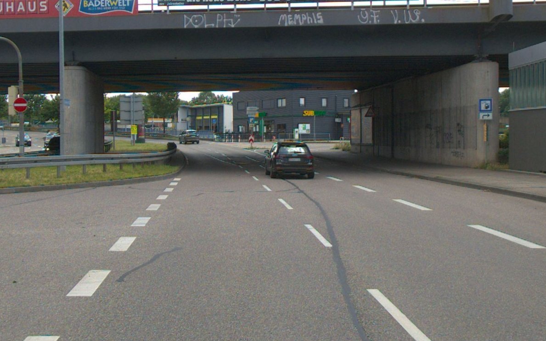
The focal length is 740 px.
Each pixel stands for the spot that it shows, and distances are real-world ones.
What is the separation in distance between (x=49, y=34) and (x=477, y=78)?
2034 centimetres

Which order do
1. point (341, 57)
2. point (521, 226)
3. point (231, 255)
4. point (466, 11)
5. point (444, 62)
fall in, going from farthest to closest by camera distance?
1. point (444, 62)
2. point (341, 57)
3. point (466, 11)
4. point (521, 226)
5. point (231, 255)

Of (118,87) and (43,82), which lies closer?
(43,82)

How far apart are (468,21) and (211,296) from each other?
29.0m

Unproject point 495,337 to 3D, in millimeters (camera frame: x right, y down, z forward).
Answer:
(1757, 1259, 6034)

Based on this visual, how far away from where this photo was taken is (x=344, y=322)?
6446 millimetres

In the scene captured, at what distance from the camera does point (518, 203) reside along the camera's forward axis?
19859 mm

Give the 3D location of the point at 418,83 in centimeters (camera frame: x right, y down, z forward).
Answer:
(843, -480, 4329)

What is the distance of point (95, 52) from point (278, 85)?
2028cm

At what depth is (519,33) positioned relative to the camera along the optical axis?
35.8 meters

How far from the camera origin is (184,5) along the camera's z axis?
3418 centimetres

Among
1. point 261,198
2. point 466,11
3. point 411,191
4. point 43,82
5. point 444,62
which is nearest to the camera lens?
point 261,198

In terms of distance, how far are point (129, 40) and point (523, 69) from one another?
729 inches

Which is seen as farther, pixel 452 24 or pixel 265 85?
pixel 265 85

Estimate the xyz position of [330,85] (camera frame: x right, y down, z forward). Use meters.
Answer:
(4.28, -6.08, 55.65)

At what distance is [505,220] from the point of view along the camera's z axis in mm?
15099

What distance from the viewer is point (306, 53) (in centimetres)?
3630

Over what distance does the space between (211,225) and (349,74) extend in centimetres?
3369

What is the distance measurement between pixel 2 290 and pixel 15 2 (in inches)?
1180

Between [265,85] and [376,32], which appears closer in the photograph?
[376,32]

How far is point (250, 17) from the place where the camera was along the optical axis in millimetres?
34143

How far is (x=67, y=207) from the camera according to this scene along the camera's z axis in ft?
55.3

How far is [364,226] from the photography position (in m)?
14.0
